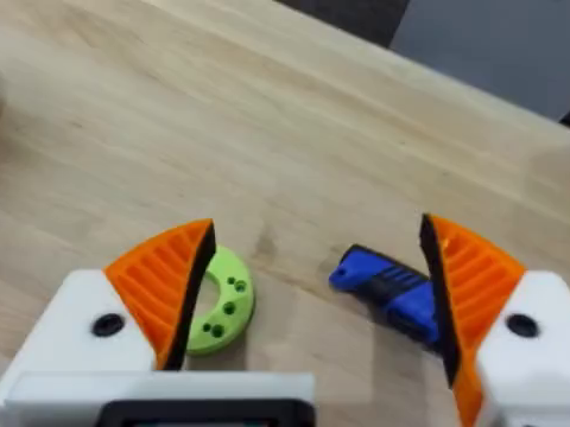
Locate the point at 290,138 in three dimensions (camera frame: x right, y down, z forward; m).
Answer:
(0.006, -0.076, 0.438)

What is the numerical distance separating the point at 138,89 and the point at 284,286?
249 millimetres

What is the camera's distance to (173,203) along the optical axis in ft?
1.288

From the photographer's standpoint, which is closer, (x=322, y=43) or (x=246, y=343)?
(x=246, y=343)

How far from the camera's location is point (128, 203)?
0.388m

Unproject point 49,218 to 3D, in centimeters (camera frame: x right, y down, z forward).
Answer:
(-19.8, 0.4, 37.4)

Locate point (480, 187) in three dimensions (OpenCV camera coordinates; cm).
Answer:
(20.1, -2.6, 43.7)

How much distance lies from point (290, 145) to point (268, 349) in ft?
0.648

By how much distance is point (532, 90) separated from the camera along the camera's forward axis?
1334 millimetres

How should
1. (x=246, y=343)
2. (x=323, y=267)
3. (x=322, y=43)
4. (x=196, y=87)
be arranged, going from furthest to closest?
(x=322, y=43) > (x=196, y=87) > (x=323, y=267) > (x=246, y=343)

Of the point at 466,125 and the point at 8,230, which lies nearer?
the point at 8,230

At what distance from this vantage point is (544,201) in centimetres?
43.8

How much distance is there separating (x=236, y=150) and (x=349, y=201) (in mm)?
120

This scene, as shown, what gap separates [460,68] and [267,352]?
1362mm

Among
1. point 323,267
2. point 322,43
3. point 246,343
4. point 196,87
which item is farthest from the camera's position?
point 322,43

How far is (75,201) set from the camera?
38.4 cm

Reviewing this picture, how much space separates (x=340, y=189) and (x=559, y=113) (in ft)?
4.154

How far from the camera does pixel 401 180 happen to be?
43.0 cm

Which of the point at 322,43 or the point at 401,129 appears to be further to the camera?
the point at 322,43

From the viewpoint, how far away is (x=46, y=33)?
0.460 metres

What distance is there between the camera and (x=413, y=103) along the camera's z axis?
47.7cm

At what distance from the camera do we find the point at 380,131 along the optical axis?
0.455 metres

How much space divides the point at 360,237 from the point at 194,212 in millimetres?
152
